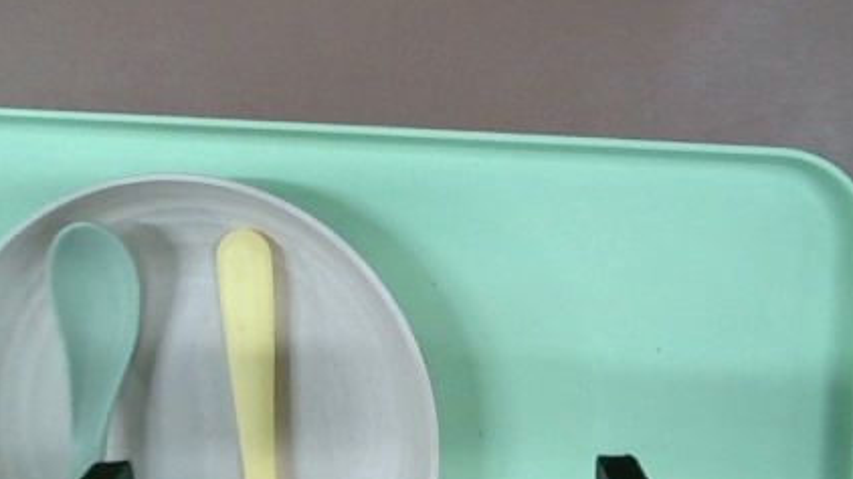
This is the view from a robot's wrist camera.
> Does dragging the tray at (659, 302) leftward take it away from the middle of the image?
no
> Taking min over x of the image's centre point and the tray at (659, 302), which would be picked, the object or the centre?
the centre
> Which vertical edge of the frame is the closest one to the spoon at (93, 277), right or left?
left
